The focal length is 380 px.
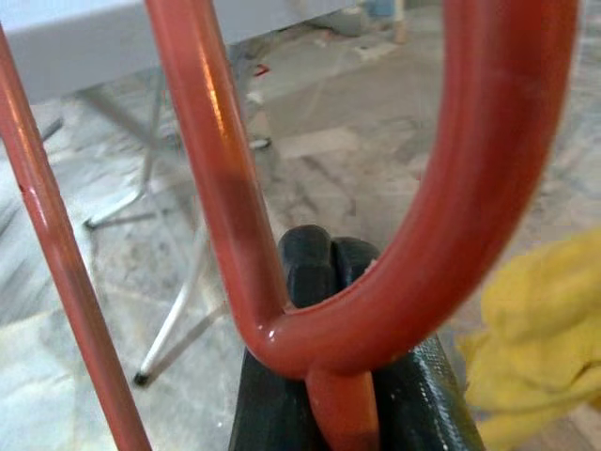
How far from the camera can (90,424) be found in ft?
2.46

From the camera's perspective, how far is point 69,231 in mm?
119

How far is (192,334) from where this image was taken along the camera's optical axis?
848 mm

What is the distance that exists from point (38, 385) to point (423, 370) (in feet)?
3.26

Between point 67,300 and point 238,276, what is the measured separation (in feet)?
0.28

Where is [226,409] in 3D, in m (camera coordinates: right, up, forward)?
(-0.154, -0.361, 0.752)

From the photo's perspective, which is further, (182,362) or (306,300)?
(182,362)

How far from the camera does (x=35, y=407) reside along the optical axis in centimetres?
78.1

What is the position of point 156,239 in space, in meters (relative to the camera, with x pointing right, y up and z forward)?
(-0.390, -0.033, 1.001)

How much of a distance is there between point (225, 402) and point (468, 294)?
2.631 ft

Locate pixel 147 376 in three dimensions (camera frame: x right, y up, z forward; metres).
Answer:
(-0.328, -0.314, 0.796)

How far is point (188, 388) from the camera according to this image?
2.557 feet

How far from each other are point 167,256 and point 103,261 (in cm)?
16.2

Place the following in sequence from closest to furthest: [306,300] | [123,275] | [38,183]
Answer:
[306,300]
[38,183]
[123,275]

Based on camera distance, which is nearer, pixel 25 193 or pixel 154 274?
pixel 25 193

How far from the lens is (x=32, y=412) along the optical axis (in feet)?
2.55

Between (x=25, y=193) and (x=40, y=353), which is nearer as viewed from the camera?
(x=25, y=193)

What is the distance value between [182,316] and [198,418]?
0.23m

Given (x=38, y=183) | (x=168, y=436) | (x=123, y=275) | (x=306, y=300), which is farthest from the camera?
(x=123, y=275)

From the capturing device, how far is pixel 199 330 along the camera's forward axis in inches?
33.67

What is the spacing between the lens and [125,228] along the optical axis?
102.1 cm

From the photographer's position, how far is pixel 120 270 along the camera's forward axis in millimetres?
948

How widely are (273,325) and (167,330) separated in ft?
2.66
